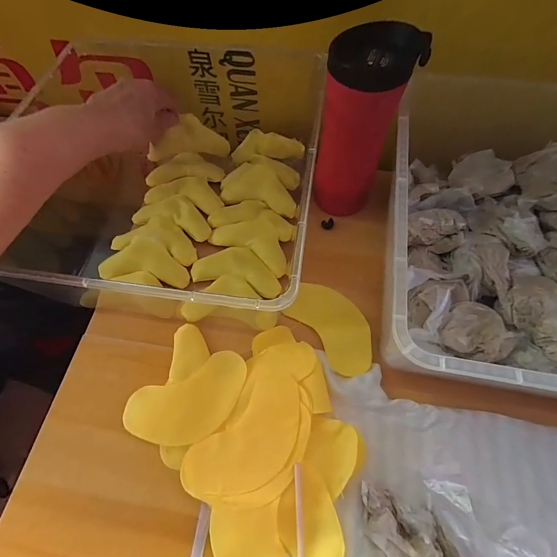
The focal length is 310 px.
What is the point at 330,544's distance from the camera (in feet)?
0.810

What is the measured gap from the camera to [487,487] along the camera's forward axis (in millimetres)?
273

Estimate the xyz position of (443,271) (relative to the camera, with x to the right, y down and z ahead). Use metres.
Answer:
(0.169, -0.008, 0.313)

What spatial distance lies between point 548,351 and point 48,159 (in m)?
0.422

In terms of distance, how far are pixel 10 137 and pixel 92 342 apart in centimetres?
21.6

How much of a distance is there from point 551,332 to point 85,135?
0.418 m

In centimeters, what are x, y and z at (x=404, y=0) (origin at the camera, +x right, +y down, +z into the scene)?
(24.2, -53.5, 59.0)

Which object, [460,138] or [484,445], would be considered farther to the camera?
[460,138]

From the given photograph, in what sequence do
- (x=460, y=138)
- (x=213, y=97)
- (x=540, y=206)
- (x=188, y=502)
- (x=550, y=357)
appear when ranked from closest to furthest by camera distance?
(x=550, y=357) < (x=188, y=502) < (x=540, y=206) < (x=213, y=97) < (x=460, y=138)

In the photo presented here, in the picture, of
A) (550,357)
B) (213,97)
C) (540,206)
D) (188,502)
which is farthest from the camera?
(213,97)

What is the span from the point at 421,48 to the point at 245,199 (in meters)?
0.239

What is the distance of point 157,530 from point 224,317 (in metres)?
0.199

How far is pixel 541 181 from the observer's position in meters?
0.326

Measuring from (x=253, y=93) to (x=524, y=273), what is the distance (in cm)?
36.7

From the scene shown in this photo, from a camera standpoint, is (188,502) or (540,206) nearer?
(188,502)

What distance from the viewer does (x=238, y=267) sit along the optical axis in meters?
0.358

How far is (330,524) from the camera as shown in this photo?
0.253 m

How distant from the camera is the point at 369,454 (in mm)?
287

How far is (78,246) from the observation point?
41.2 centimetres

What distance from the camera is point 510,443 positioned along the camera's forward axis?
286 mm

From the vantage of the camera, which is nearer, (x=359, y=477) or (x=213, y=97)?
(x=359, y=477)

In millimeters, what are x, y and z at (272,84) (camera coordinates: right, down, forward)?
(-7, -243, 384)

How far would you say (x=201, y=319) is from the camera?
0.349m
